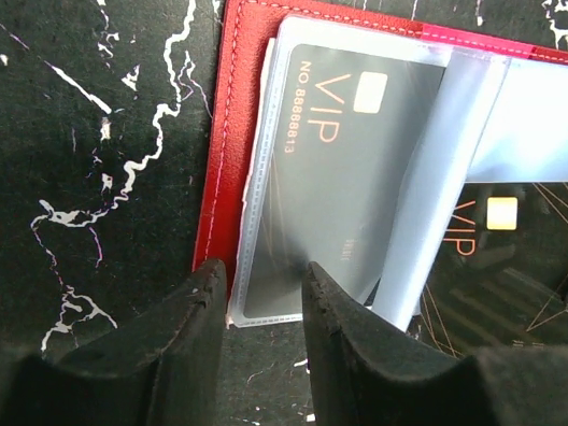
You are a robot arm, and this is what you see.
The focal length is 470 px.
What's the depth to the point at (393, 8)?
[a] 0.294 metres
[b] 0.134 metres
b
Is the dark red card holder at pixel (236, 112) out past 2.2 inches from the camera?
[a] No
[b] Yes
b
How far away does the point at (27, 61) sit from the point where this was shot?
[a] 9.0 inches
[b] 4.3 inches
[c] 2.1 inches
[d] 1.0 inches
b
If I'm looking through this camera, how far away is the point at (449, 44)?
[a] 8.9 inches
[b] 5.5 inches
b
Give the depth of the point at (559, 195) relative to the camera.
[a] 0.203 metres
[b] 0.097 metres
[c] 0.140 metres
c
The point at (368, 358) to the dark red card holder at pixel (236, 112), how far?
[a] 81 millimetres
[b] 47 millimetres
a
